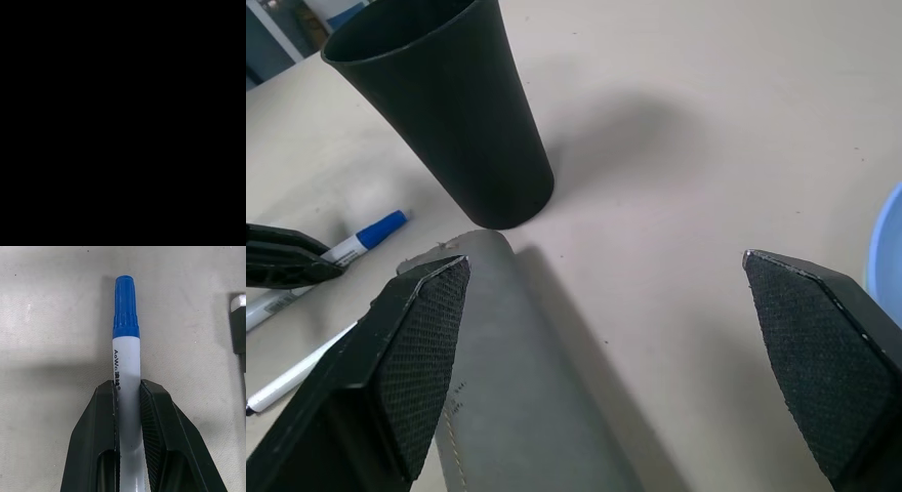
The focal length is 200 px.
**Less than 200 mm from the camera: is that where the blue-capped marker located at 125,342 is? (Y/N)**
Y

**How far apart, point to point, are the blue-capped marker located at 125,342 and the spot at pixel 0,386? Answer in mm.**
69

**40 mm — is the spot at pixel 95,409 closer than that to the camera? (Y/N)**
N

